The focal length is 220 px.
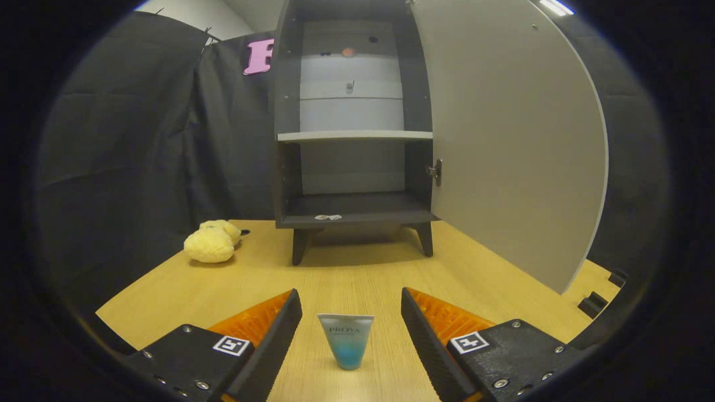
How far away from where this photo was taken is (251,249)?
1.766ft

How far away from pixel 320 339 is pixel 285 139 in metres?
0.408

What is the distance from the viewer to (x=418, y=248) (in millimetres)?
510

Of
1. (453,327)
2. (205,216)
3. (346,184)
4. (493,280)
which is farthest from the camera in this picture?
(205,216)

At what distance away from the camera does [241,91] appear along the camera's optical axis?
85.9cm

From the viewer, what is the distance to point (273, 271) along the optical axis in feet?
1.445

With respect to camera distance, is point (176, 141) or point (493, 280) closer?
point (493, 280)

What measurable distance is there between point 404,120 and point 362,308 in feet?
2.031

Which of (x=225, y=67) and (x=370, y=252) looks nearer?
(x=370, y=252)

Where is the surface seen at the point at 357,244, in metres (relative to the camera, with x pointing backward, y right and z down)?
(-0.556, 0.000, 0.129)

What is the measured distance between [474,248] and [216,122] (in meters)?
1.177

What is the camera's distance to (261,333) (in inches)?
3.35

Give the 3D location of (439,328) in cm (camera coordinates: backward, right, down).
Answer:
(-8.9, 4.3, 7.6)

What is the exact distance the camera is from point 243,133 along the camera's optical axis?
2.837 ft

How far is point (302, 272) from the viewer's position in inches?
17.39

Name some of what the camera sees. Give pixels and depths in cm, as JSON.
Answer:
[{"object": "cabinet", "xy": [351, 118], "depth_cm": 64.4}, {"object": "small tube", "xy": [346, 340], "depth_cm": 16.4}, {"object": "dark hinge", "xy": [435, 172], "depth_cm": 41.2}, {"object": "yellow plush toy", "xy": [211, 242], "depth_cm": 42.0}]

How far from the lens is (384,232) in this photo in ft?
2.002

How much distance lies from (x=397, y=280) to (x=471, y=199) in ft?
0.738
